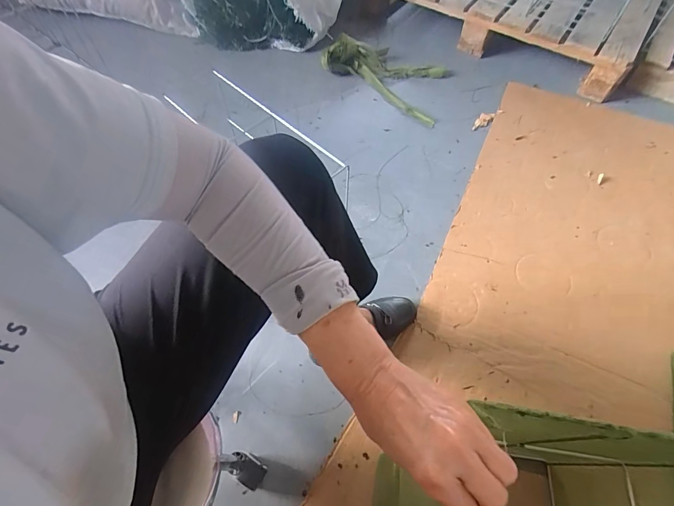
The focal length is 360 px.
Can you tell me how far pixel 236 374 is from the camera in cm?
71.8

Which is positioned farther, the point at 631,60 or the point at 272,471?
the point at 631,60

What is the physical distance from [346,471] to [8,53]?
68.6cm

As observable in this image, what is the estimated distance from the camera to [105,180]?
22.3cm

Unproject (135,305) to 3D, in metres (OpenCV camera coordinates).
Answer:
(-0.208, 0.054, 0.373)

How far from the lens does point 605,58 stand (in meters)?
1.097

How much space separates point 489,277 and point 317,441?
1.685ft

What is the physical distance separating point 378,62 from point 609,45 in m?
0.703

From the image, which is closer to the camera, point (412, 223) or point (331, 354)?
point (331, 354)

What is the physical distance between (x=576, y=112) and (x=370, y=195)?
756 millimetres

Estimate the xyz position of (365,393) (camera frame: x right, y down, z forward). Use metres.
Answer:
(0.022, 0.107, 0.277)

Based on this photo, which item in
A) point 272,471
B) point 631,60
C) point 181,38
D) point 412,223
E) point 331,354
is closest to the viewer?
point 331,354

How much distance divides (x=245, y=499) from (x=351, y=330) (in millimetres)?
517

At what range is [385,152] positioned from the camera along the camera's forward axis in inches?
41.25

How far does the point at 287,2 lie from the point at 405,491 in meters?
1.328

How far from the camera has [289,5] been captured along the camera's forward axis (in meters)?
1.135

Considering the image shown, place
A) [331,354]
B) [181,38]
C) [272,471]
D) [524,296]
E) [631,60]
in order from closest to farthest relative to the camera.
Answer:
1. [331,354]
2. [272,471]
3. [524,296]
4. [631,60]
5. [181,38]

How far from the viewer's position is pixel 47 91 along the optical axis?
19.2cm

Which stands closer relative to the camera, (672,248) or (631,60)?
(672,248)

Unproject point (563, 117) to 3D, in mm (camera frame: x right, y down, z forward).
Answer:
(704, -421, 1122)

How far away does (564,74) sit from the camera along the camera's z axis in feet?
3.849

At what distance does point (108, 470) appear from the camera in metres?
0.262

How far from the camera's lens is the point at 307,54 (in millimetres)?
1242
